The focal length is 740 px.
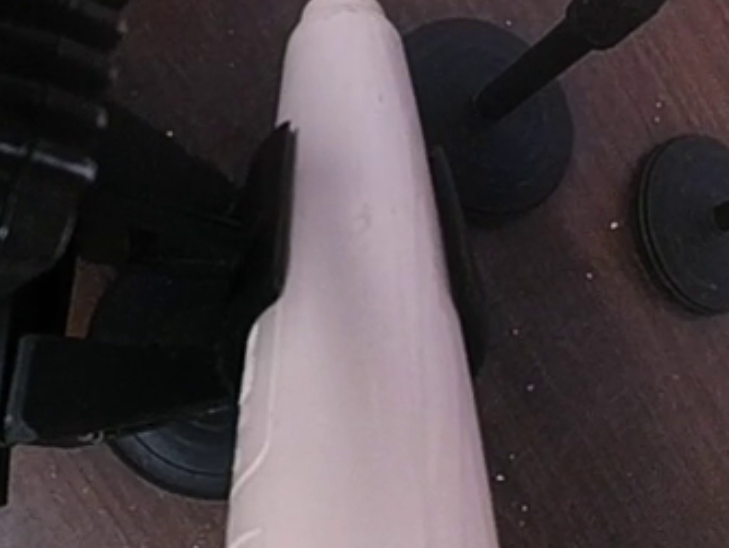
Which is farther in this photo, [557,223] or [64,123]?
[557,223]

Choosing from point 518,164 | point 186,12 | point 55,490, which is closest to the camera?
point 55,490

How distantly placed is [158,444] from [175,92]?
15.7cm

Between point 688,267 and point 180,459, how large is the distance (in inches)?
11.11

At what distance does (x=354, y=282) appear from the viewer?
10.6 cm

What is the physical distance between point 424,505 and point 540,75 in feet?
0.840

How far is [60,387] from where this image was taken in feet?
0.409

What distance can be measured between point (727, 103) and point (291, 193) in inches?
16.29

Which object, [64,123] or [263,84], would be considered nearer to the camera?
[64,123]

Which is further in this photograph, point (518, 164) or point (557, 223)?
point (557, 223)

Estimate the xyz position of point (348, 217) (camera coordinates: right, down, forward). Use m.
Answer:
(-0.003, -0.009, 0.116)

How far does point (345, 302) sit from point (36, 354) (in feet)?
0.196

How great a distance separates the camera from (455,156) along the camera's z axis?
34.5 centimetres

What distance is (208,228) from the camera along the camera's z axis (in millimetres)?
147

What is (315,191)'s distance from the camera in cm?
12.3

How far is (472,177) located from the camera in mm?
347

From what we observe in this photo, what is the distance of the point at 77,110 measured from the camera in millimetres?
63

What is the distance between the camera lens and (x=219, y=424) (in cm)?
30.5

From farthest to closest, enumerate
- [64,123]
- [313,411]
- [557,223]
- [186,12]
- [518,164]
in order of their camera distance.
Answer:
[557,223]
[518,164]
[186,12]
[313,411]
[64,123]

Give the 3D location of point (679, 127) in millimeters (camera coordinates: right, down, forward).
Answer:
(193, -88, 420)

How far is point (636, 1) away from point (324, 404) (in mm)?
207

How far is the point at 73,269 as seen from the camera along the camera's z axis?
14.8 centimetres

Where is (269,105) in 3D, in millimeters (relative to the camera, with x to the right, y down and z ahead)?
(-44, -78, 339)
